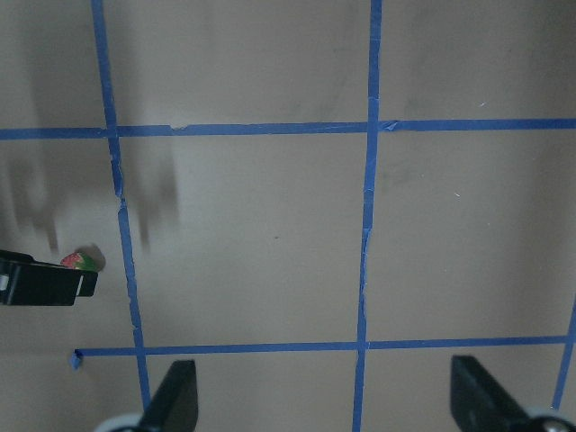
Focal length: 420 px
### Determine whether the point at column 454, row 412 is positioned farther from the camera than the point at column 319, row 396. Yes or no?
no

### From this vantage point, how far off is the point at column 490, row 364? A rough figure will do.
The depth is 47 cm.

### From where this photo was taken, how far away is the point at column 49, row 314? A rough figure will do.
I'd say 44 cm.

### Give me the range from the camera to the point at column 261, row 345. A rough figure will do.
Looks like 46 cm.

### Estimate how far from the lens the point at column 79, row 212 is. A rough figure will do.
Its depth is about 41 cm.

